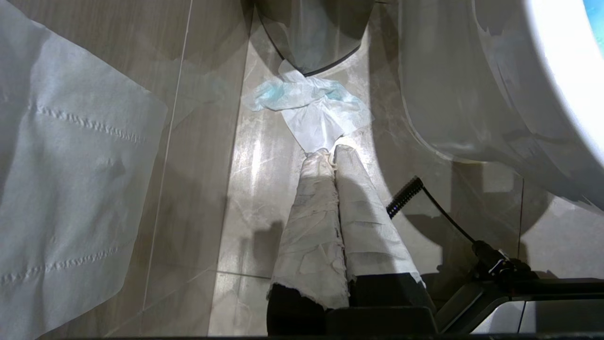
| the blue-stained tissue at column 306, row 101 camera range | 633 mm |
| distance from the spot at column 286, row 153 to the blue-stained tissue at column 306, row 101 | 120 mm |
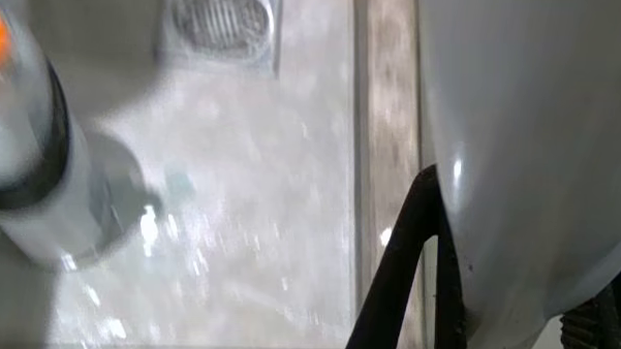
| the spot at column 295, row 83 camera range | 603 mm |
| distance from the spot at column 63, row 184 to the spot at column 295, row 83 | 247 mm |
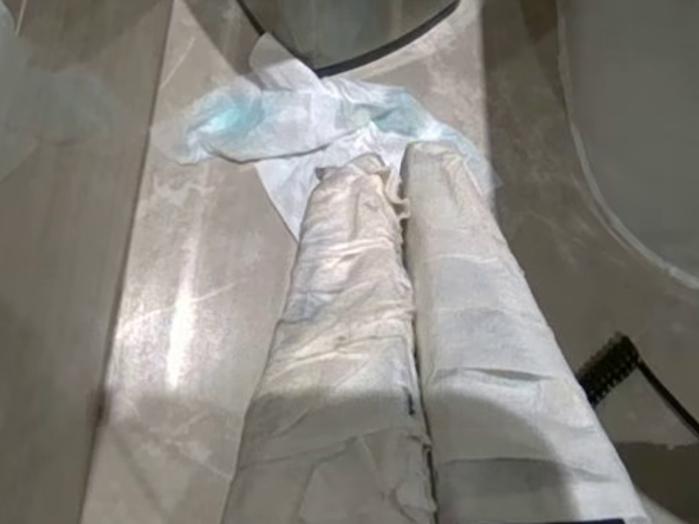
| the spot at column 93, row 286 camera range | 617 mm |
| distance from the spot at column 634, row 430 to the spot at column 230, row 140 | 401 mm |
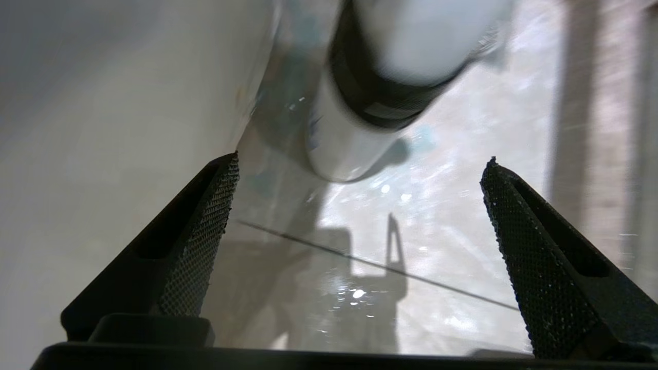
| the spot at column 530, row 202 camera range | 101 mm |
| distance from the spot at column 489, row 89 to the spot at column 432, row 279 | 209 mm |
